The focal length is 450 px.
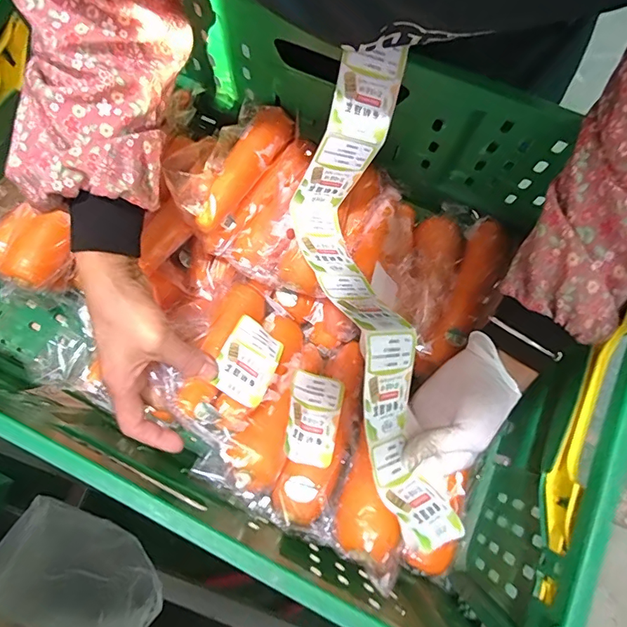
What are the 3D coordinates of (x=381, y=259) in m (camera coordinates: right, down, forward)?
(0.068, -0.055, 0.455)

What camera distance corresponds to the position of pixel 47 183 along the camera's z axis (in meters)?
0.293

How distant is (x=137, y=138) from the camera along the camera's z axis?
0.319m

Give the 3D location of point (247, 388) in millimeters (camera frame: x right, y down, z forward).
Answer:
(-56, 63, 383)

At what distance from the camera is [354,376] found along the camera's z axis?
430mm

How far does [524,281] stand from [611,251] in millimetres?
59

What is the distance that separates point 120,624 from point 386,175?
67.0 cm

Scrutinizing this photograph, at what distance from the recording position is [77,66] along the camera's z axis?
285 millimetres

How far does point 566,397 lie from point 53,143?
0.446 metres

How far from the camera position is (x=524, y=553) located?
0.361m

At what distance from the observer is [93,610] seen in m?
0.585

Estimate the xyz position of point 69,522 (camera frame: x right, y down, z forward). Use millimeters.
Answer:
(-342, 293, 638)

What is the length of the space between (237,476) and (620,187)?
1.109ft

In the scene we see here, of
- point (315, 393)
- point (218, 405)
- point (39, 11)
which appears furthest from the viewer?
point (315, 393)

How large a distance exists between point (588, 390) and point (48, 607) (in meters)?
0.655

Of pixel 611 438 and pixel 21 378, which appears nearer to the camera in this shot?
pixel 611 438

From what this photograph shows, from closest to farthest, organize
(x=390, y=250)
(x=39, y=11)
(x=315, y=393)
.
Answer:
(x=39, y=11) < (x=315, y=393) < (x=390, y=250)

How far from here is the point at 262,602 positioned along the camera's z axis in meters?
0.926

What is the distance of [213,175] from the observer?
0.439 m

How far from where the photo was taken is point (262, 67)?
445 mm

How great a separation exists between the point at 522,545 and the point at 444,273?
0.253 m

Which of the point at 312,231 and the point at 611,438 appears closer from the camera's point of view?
the point at 611,438

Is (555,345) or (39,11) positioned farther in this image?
(555,345)
